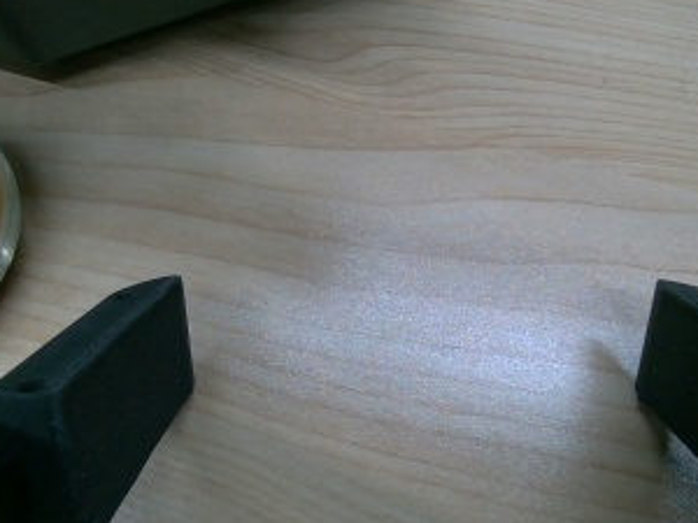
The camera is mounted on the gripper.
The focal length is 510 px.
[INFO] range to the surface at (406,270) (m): 0.085
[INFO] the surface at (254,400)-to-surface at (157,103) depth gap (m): 0.025
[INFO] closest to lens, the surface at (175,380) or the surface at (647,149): surface at (175,380)
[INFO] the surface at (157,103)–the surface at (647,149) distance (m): 0.096
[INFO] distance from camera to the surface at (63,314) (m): 0.085
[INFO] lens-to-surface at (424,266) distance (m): 0.086
